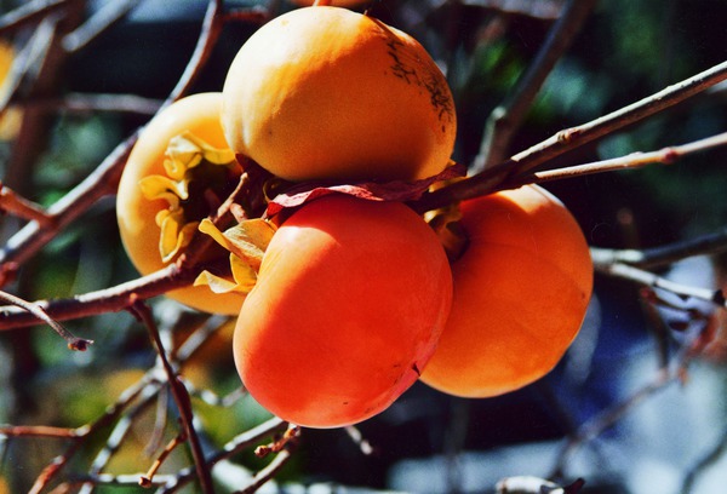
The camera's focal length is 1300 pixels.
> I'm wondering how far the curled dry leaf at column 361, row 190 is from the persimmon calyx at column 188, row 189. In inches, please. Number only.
3.4
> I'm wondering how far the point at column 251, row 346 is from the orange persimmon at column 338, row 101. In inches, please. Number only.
3.2
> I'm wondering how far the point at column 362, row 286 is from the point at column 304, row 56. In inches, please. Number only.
3.0
